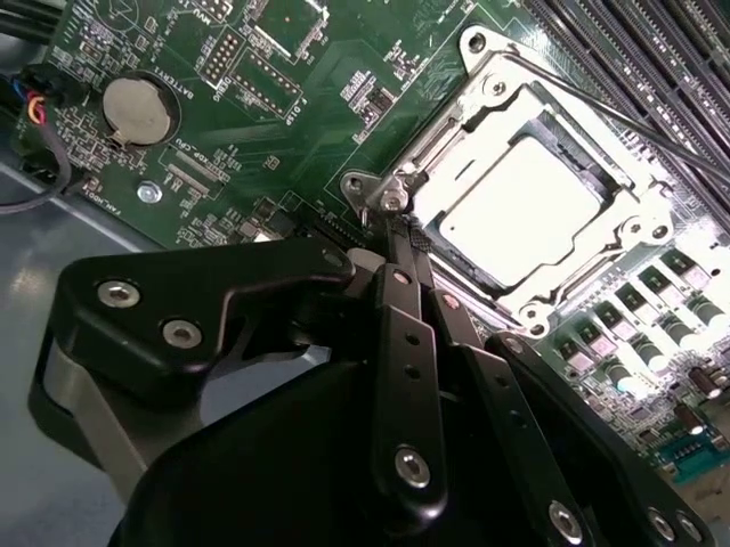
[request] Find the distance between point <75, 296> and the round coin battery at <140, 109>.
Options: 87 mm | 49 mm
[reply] 87 mm
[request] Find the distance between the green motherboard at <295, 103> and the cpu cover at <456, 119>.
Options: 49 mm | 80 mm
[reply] 49 mm
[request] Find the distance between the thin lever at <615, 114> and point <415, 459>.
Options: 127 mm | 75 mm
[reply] 127 mm
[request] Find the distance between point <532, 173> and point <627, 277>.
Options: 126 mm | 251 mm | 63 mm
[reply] 63 mm
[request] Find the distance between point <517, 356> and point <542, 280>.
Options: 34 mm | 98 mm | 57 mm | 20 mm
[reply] 57 mm
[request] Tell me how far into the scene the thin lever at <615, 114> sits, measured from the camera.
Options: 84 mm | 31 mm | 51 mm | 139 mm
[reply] 139 mm
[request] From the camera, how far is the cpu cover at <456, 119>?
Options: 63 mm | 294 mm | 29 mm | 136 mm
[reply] 136 mm
